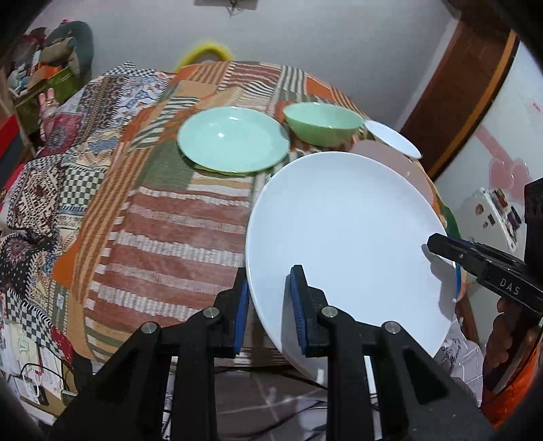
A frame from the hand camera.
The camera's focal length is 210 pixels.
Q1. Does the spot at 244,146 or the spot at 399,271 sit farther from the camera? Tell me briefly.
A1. The spot at 244,146.

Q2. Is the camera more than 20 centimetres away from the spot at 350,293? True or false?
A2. False

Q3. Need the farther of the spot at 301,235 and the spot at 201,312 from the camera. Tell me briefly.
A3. It's the spot at 301,235.

